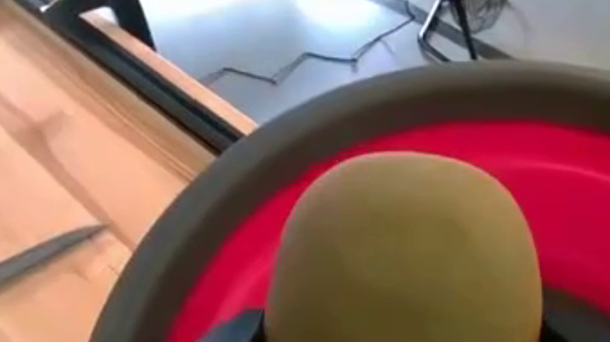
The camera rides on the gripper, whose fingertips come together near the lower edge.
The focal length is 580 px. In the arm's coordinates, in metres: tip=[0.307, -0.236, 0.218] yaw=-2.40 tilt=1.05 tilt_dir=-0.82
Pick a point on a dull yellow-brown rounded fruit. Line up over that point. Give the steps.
Dull yellow-brown rounded fruit: pixel (403, 299)
Spot straight below the gripper: (406, 326)
Error right in the picture: about -0.002 m
Error up in the picture: about -0.008 m (as if seen from straight overhead; perspective puts the point's pixel above the landing spot)
Picture right, in the arm's axes = (cos(yaw), sin(yaw)) = (cos(-2.40), sin(-2.40)) = (-0.737, -0.675)
Picture up, in the arm's axes = (-sin(yaw), cos(yaw)) = (0.675, -0.737)
Move = error right * picture right + error up * picture up = -0.002 * (-0.737, -0.675) + (-0.008) * (0.675, -0.737) = (-0.004, 0.007) m
New position = tip + move = (0.307, -0.236) + (-0.004, 0.007) = (0.303, -0.229) m
Distance to move = sqrt((-0.004)^2 + 0.007^2) = 0.008 m
Lined up before moving (within 0.02 m)? 0.008 < 0.02, so yes
